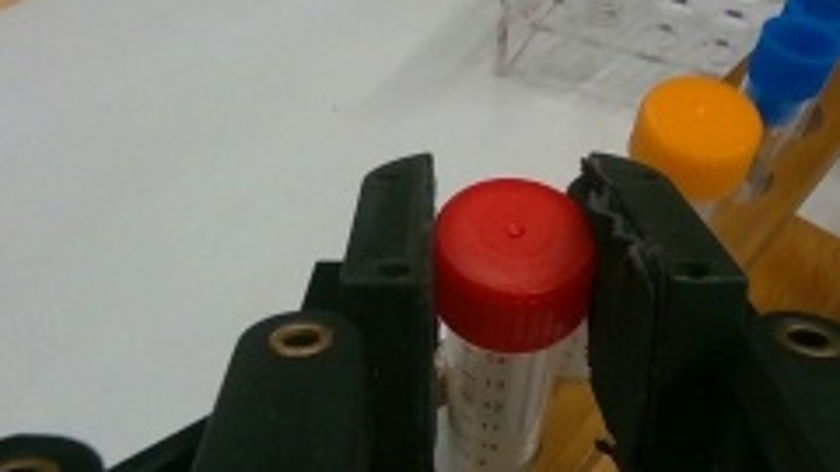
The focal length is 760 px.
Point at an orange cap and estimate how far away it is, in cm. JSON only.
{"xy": [698, 127], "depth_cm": 12.8}
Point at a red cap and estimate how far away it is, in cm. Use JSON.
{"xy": [512, 239], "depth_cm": 9.2}
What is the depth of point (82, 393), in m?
0.232
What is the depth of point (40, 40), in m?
0.365
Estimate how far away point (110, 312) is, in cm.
25.4
